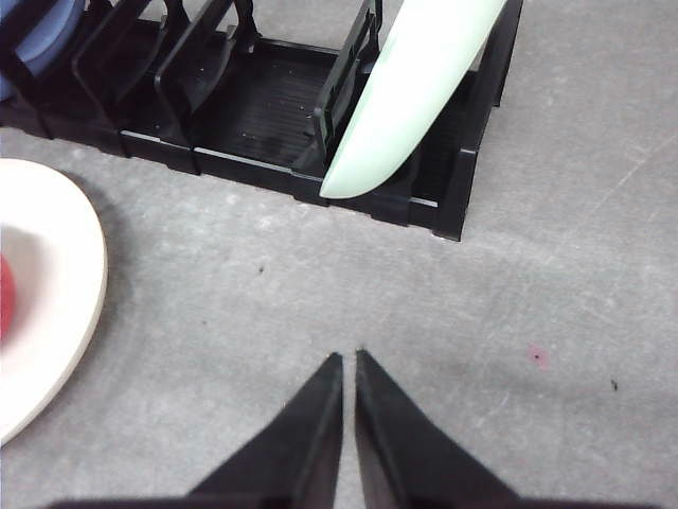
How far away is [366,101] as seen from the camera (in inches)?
6.51

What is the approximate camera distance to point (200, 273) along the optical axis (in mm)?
287

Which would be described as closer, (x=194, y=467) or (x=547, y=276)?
(x=194, y=467)

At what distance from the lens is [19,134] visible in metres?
0.356

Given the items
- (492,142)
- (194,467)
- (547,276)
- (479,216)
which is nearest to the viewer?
(194,467)

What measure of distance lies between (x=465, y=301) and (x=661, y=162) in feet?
0.491

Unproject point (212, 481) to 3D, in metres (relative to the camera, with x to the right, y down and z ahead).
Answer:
(-0.020, 0.033, 0.071)

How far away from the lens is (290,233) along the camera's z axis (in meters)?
0.293

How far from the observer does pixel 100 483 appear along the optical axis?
23.9cm

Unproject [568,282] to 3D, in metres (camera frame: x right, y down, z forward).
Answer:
(0.119, 0.016, 0.261)

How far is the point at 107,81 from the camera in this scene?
0.300 m

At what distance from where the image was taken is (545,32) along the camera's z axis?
347mm

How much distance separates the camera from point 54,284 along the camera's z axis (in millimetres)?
295

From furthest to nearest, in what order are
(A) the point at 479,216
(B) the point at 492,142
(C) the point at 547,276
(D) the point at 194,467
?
(B) the point at 492,142 → (A) the point at 479,216 → (C) the point at 547,276 → (D) the point at 194,467

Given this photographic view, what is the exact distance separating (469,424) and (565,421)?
0.147 ft

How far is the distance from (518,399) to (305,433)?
0.182 meters

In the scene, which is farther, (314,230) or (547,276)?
(314,230)

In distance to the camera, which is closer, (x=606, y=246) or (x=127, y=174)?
(x=606, y=246)

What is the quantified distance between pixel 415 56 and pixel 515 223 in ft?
0.509

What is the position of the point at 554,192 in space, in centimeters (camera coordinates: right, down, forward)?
(12.3, -3.6, 28.6)

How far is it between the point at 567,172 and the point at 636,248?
2.34 inches

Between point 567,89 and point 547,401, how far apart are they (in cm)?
20.7

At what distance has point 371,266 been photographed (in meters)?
0.277
